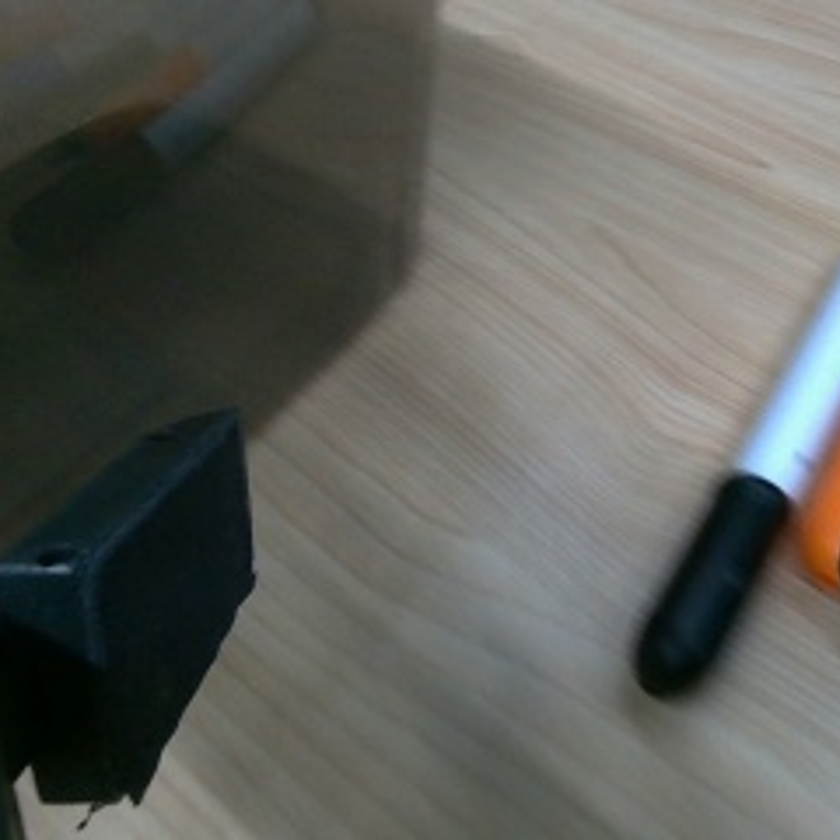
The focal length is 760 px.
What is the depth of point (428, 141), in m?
0.234
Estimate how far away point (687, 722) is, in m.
0.141
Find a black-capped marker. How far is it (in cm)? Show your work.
Position in the image: (701, 603)
Endpoints: (743, 453), (801, 485)
Size in the image = sqrt((801 - 743)^2 + (485 - 453)^2) = 66 px
Actual size ≈ 1.3 cm
Depth = focal length * actual size / size in the image = 760 * 1.3 / 66 = 15.0 cm
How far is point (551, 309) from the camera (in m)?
0.197
